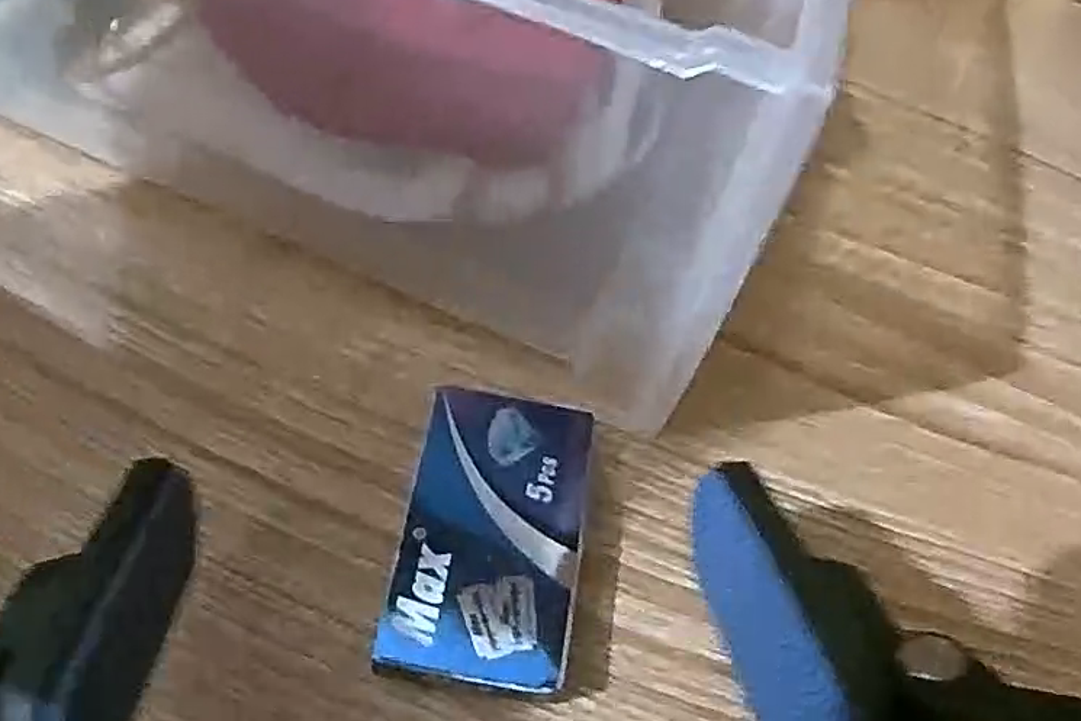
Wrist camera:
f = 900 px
Does the blue box fit in 1 centimetre of space side to side?
=> no
Distance of the blue box from the lens in centimeters?
=> 12.6
